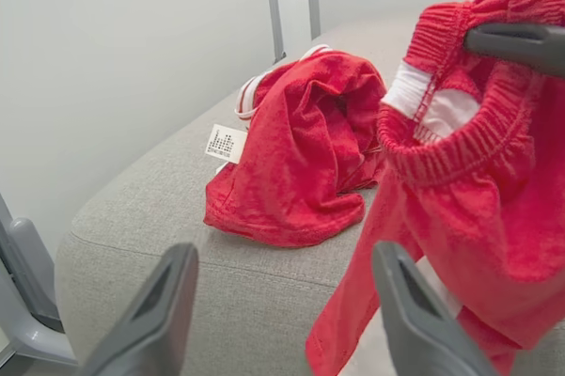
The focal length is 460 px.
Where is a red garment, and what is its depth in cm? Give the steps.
Position in the image: (283, 200)
Opposite edges: (271, 244), (335, 51)
Apparent size = √((335 − 271)² + (244 − 51)²) = 203 px
Real size ≈ 15.2 cm
Depth = focal length × real size ÷ apparent size = 460 × 15.2 ÷ 203 = 34.4 cm
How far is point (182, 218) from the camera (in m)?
0.419
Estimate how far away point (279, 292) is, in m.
0.354
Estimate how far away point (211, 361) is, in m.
0.397
